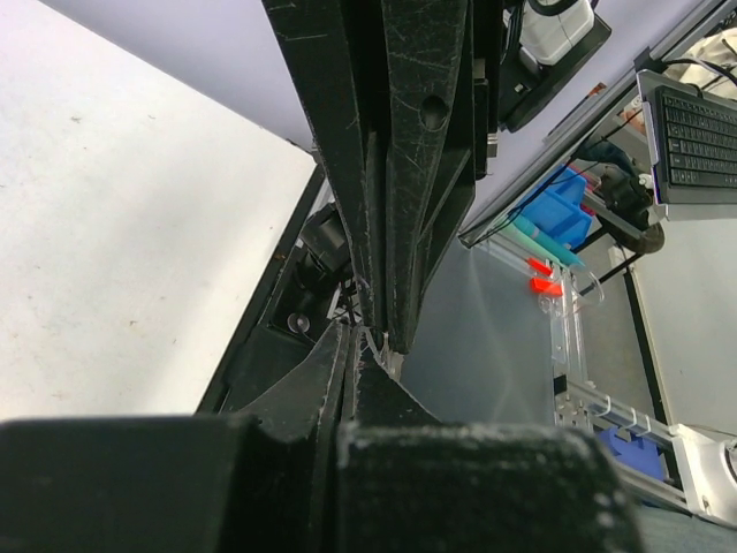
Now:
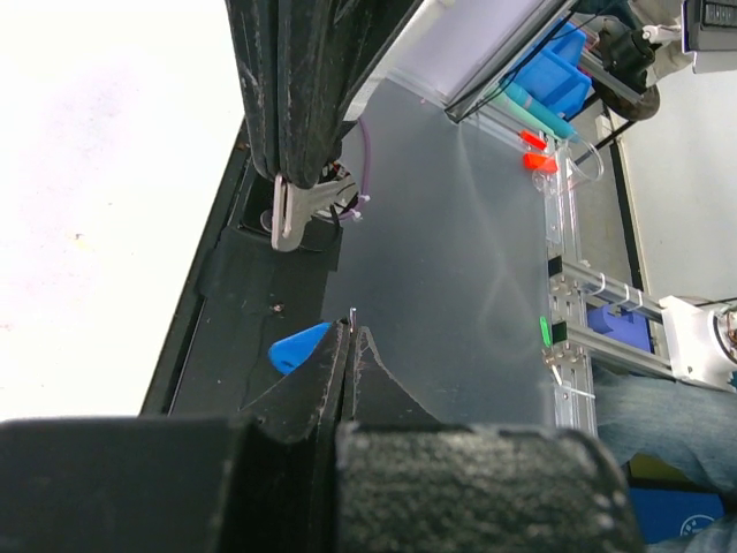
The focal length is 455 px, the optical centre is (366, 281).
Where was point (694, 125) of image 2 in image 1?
[704, 260]
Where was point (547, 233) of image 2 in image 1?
[553, 352]
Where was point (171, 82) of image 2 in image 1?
[226, 202]
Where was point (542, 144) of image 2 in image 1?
[548, 270]
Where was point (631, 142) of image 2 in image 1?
[643, 272]
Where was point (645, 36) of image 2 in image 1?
[641, 182]
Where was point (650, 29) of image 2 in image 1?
[645, 177]
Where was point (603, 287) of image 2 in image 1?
[609, 409]
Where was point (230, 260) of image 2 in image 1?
[257, 355]
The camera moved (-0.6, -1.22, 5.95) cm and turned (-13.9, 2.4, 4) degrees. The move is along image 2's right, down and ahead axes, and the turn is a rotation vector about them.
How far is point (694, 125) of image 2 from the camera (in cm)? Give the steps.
Same point in image 1: (704, 260)
Lens distortion: small
Without the rotation = (704, 260) rotated by (13.9, -2.4, -4) degrees = (684, 124)
Disparity in x = 684 - 694 = -10 px
Pixels from centre = 684 - 366 = 318 px
Depth = (focal length · move right - pixels from centre · move ahead) / disparity = (455 · (-0.6) - 318 · 5.95) / (-10) = (-273 - 1892.1) / (-10) = -2165.1 / (-10) = 216.5 cm
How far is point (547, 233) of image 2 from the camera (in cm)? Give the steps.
Same point in image 1: (553, 352)
Lens distortion: small
Without the rotation = (553, 352) rotated by (13.9, -2.4, -4) degrees = (531, 228)
Disparity in x = 531 - 547 = -16 px
Pixels from centre = 531 - 366 = 165 px
Depth = (focal length · move right - pixels from centre · move ahead) / disparity = (455 · (-0.6) - 165 · 5.95) / (-16) = (-273 - 981.75) / (-16) = -1254.75 / (-16) = 78.4 cm
